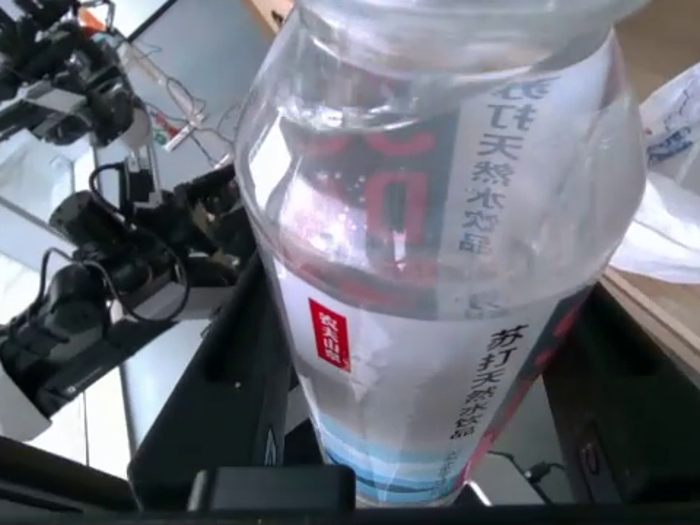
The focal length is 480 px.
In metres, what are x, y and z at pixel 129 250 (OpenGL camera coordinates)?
(-0.266, 0.015, -0.582)

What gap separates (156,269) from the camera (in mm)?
597

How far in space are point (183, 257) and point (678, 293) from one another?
1.894 feet

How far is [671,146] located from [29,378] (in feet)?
2.81

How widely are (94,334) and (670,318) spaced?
671 mm

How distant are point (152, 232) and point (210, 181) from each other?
4.65 inches

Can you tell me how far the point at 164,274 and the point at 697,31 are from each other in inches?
31.93

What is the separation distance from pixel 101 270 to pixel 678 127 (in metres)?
0.72

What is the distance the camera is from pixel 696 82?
553 millimetres

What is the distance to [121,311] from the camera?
601 mm

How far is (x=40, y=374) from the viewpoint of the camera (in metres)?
0.62

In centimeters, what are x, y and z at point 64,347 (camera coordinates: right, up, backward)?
(-35.8, -10.7, -60.6)

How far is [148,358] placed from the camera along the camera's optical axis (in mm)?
2258

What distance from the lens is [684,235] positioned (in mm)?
445

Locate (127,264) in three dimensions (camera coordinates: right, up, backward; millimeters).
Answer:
(-267, -3, -580)

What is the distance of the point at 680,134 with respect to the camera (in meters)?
0.57

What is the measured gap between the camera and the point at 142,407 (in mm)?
2128

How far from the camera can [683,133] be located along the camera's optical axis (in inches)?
22.25
